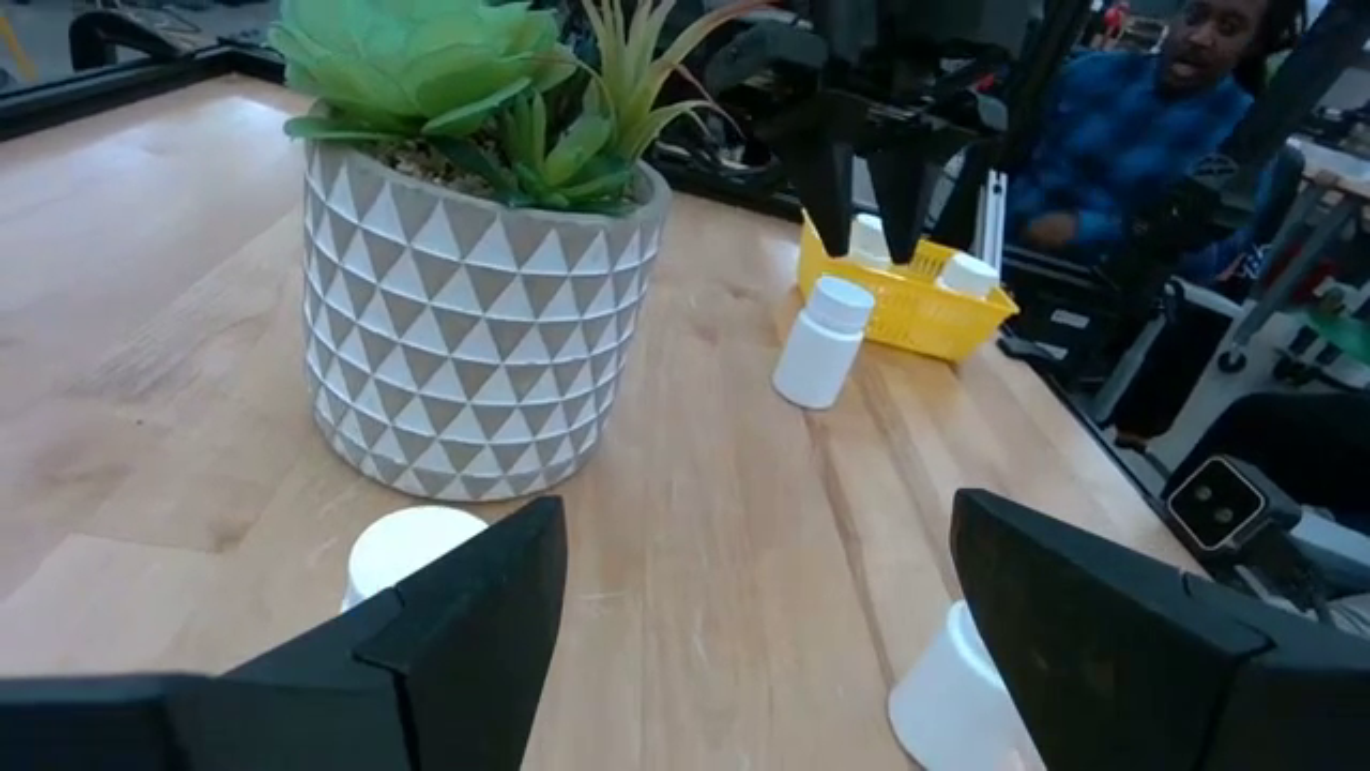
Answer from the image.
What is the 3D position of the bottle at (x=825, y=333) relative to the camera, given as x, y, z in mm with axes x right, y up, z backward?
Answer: 76, 34, -391
